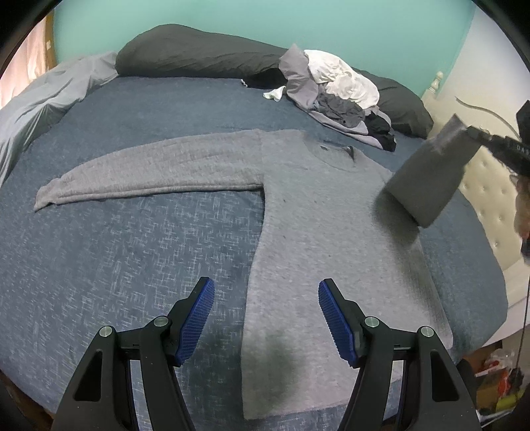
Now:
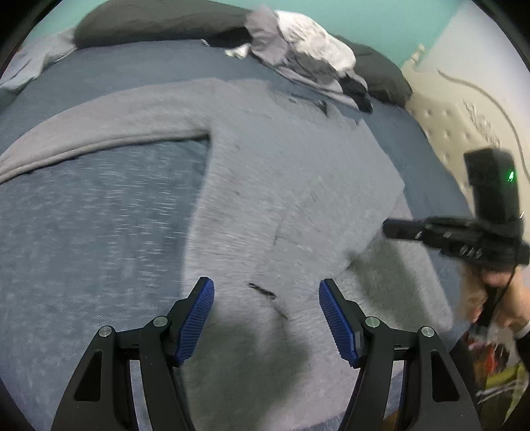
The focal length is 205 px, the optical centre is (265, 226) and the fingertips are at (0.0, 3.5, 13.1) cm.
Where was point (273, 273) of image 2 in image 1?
[307, 294]
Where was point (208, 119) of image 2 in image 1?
[260, 175]
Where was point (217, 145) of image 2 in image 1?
[270, 201]
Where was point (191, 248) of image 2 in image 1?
[254, 275]
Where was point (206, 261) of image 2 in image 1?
[264, 285]
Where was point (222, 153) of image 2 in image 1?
[274, 207]
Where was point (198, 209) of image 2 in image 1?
[258, 249]
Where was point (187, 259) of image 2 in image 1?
[252, 282]
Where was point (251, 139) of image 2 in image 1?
[293, 191]
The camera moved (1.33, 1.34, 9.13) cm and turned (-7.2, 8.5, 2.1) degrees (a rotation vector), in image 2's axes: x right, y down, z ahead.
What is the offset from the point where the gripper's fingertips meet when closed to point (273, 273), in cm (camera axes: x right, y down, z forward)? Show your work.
Same point in image 1: (307, 294)
Lens distortion: small
With the camera's turn undone = (307, 294) rotated by (7.2, -8.5, -2.1) degrees = (277, 264)
Disparity in y = 264 - 273 = -9 px, too small to triangulate
Depth ≈ 20.0 cm
Right of the camera = (x - centre x) × depth / focal length = (273 - 265) × 20.0 / 205 = 0.8 cm
Down from the camera = (y - centre y) × depth / focal length = (273 - 226) × 20.0 / 205 = 4.6 cm
Offset = (right, down, depth) - fingertips = (0.8, 4.6, 20.0) - (0.0, 3.5, 13.1) = (0.8, 1.1, 6.9) cm
Between the fingers? no
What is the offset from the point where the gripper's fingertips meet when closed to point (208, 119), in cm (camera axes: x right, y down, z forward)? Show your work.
Same point in image 1: (260, 175)
Lens distortion: too large to triangulate
Depth ≈ 24.8 cm
Right of the camera ≈ -8.0 cm
Down from the camera ≈ -14.7 cm
Offset = (right, down, depth) - fingertips = (-8.0, -14.7, 24.8) - (0.0, 3.5, 13.1) = (-8.0, -18.2, 11.7) cm
Between the fingers? no
